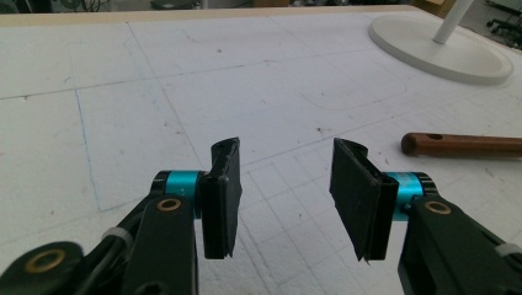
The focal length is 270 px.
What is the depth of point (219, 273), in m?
0.136
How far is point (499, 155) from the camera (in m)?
0.227
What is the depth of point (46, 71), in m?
0.232
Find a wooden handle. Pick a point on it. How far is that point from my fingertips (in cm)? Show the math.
Where the fingertips would meet: at (283, 165), depth ≈ 11.4 cm
Wooden handle: at (421, 144), depth ≈ 21.4 cm
Ahead = object depth - fingertip depth = 21.4 - 11.4 = 10.0 cm
Right of the fingertips ≈ 12.0 cm
Down from the fingertips ≈ -1.0 cm
Total distance = √(ahead² + right² + down²) = √(10.0² + 12.0² + (-1.0)²) = 15.7 cm
